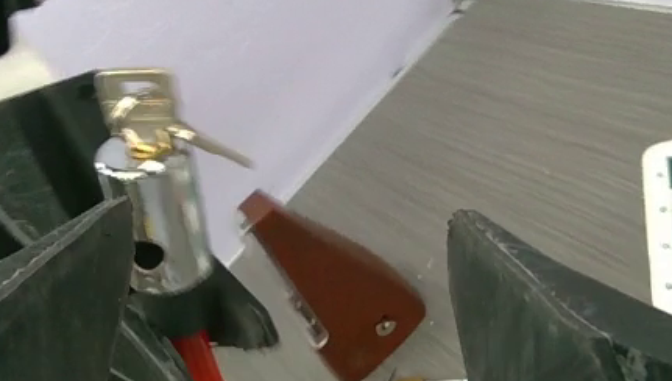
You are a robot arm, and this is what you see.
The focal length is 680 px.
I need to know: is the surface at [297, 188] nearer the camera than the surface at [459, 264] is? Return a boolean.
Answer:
false
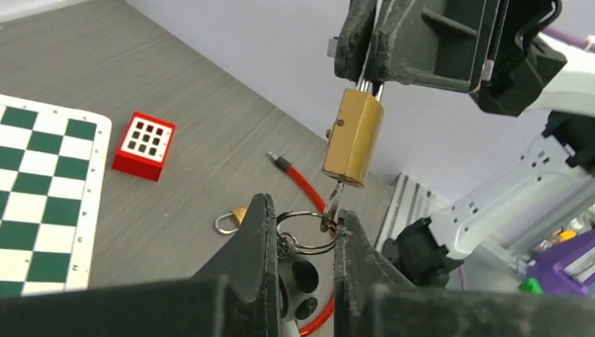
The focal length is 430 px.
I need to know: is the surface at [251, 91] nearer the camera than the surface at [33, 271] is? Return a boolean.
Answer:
false
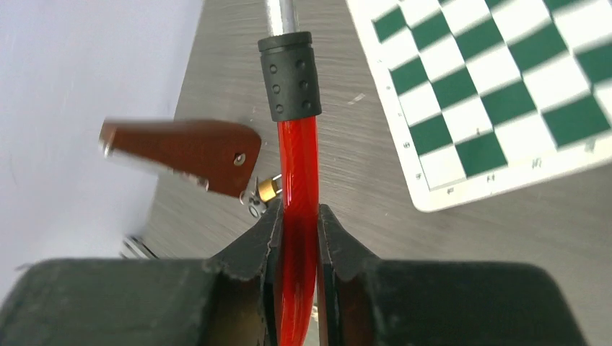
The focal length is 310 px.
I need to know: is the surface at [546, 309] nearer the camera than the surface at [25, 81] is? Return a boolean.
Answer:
true
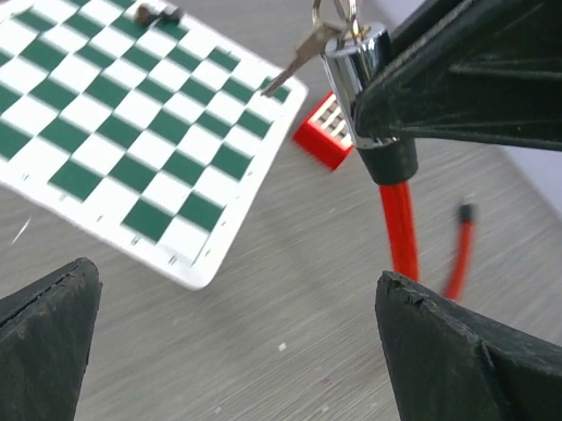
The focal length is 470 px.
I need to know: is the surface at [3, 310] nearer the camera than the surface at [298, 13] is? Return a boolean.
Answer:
true
